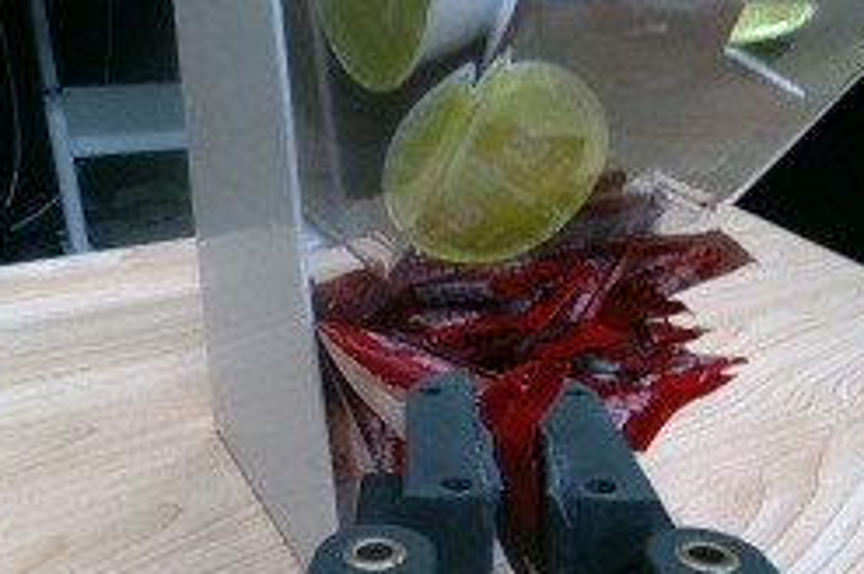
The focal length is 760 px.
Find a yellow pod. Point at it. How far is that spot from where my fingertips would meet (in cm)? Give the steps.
Where the fingertips would meet: at (484, 443), depth ≈ 11.4 cm
Yellow pod: at (494, 159), depth ≈ 17.2 cm
Forward = object depth − fingertip depth = 17.2 − 11.4 = 5.8 cm
Right of the fingertips ≈ 0.7 cm
Down from the fingertips ≈ -6.0 cm
Total distance = √(forward² + right² + down²) = √(5.8² + 0.7² + (-6.0)²) = 8.4 cm
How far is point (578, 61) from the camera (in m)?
0.15
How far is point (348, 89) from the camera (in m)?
0.18
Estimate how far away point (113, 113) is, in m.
1.63
